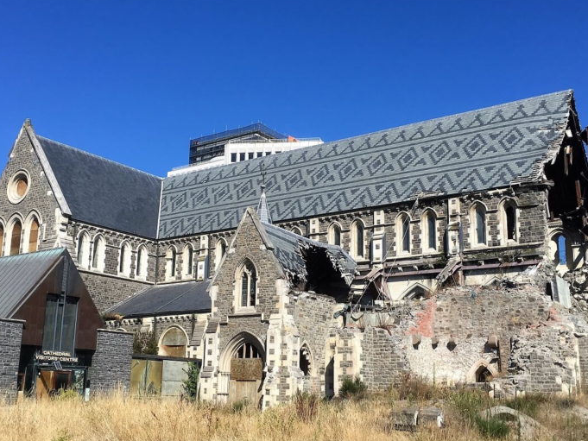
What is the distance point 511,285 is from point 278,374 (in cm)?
834

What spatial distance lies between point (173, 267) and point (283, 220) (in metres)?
7.71

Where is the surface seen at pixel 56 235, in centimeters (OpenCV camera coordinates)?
(-1151, 72, 3428)

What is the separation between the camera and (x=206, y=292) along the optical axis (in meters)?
33.4

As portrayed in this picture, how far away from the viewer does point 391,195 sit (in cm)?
3284

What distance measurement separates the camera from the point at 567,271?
30896 millimetres

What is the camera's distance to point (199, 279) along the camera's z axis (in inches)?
1474

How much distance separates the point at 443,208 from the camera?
30.9 metres

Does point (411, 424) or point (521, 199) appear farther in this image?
point (521, 199)

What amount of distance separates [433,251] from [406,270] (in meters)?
1.43

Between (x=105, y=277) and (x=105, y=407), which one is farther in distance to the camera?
(x=105, y=277)

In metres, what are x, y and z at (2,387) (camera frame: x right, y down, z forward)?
(-7.87, 4.52, 18.96)

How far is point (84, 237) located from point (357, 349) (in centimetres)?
1772

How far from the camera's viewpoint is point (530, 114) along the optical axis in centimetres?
3263

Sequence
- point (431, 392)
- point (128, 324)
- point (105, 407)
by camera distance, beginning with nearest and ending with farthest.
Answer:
point (105, 407) → point (431, 392) → point (128, 324)

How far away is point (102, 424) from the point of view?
12229mm

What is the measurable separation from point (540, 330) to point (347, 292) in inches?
292

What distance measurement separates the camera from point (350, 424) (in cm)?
1468

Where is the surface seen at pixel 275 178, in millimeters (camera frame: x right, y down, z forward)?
(-1007, -2332, 39362)

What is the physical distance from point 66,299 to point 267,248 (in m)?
6.79

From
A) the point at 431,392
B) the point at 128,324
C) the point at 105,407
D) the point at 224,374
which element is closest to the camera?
the point at 105,407

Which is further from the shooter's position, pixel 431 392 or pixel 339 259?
pixel 339 259

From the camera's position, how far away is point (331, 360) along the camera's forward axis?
2475 centimetres
